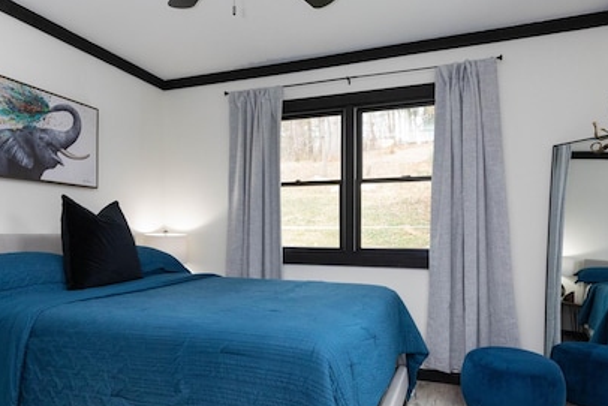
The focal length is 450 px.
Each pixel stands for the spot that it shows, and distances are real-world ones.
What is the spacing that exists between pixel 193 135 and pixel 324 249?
163 centimetres

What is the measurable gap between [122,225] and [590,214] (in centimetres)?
290

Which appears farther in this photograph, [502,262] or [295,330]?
[502,262]

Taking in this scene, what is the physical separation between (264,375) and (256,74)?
314 centimetres

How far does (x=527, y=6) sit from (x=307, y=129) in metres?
1.76

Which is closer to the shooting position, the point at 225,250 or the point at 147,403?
the point at 147,403

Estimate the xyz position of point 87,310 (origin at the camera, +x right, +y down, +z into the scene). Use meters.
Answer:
(-0.88, 0.44, 1.75)

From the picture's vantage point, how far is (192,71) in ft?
13.5

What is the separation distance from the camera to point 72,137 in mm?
3227

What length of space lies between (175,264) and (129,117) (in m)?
1.47

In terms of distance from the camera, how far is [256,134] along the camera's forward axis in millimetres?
3877

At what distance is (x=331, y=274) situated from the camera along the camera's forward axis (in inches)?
147

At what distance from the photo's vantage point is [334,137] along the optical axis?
388 centimetres

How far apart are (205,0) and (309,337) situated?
7.71ft

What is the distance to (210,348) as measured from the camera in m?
1.45

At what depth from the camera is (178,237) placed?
3795mm

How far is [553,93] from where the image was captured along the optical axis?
331 centimetres

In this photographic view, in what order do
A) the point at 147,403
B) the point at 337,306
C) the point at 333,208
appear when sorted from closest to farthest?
the point at 147,403 → the point at 337,306 → the point at 333,208

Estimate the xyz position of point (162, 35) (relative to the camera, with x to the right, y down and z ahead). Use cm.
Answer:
(-105, -122, 339)

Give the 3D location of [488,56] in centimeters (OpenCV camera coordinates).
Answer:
(132, -104, 345)

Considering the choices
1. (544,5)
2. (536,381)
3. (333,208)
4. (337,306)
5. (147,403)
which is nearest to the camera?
(147,403)

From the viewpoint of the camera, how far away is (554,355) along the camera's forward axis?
2945mm
